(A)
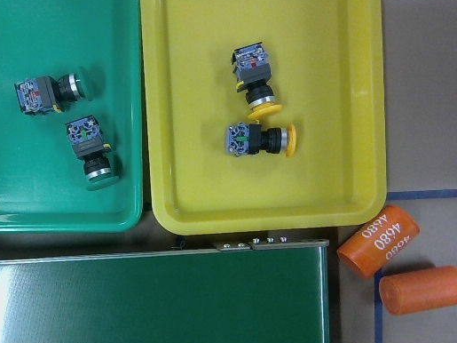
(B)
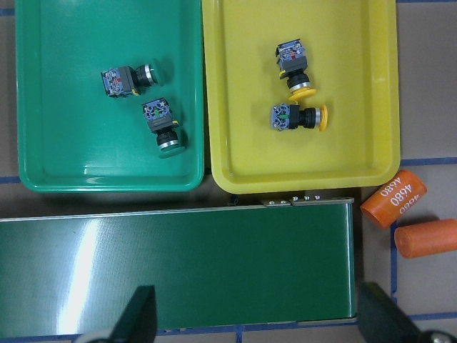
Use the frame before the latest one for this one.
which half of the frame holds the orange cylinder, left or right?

right

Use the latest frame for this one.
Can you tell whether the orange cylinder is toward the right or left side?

right

